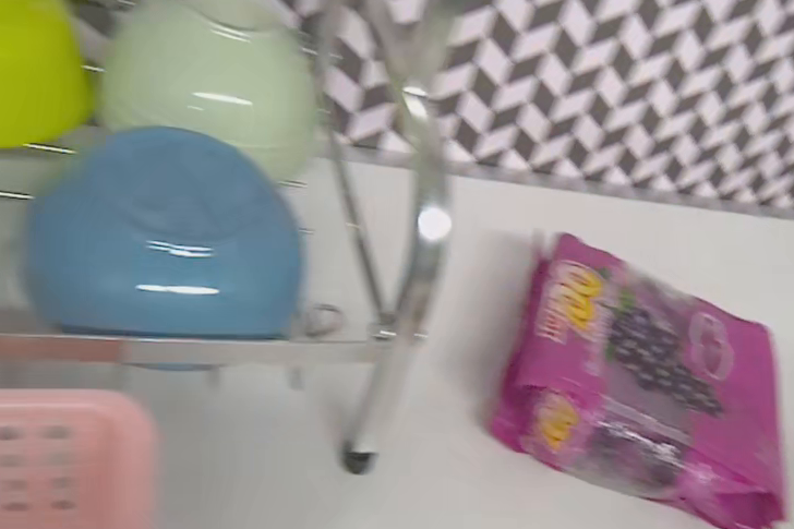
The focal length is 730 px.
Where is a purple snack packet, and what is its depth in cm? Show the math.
Position in the image: (640, 377)
Edges: (517, 335), (780, 430)
Apparent size = √((780 - 517)² + (430 - 335)²) = 280 px
True size ≈ 16.4 cm
Depth = focal length × true size / apparent size = 730 × 16.4 / 280 = 42.8 cm
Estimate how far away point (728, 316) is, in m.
0.481
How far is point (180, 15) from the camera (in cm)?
38.1
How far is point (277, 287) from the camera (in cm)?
32.3
